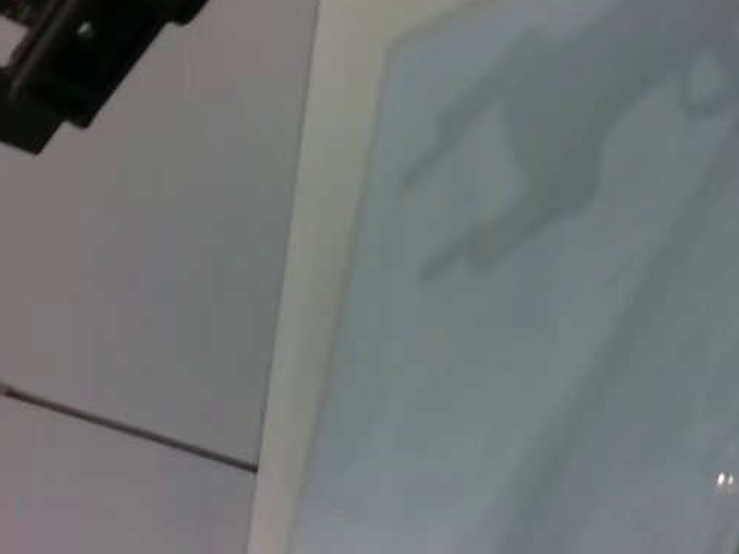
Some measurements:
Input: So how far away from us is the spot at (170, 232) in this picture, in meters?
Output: 0.410 m.
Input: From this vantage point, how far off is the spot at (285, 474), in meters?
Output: 0.410 m.
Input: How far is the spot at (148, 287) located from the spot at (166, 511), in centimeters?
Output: 9.6 cm.
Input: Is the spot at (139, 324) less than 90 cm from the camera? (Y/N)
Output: Y.
